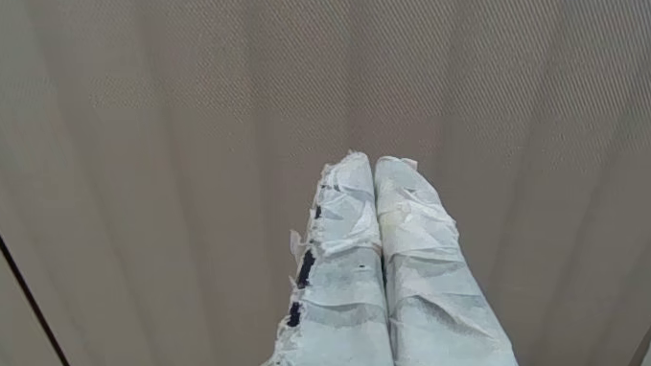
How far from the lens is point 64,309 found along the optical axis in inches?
15.06

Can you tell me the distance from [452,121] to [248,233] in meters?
0.13

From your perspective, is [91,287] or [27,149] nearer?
[27,149]

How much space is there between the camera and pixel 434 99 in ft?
0.97

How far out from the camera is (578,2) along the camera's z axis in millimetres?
267

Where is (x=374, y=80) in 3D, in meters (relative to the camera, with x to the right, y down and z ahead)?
(0.022, -0.047, 0.288)

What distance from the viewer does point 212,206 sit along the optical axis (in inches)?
13.11

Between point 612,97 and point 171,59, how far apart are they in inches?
8.06

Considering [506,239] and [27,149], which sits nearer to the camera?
[27,149]

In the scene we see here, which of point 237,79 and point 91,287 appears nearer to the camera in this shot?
point 237,79

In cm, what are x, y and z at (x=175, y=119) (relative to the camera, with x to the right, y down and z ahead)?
(-7.1, -3.0, 29.6)

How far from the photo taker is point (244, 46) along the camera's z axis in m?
0.27

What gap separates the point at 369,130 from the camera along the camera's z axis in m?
0.30

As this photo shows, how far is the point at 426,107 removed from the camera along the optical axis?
298 millimetres

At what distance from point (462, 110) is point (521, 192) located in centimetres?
6.5

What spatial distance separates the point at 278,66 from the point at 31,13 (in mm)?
105

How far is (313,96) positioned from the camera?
0.29 meters

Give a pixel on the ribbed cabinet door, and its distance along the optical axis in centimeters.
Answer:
[185,56], 27.6 centimeters
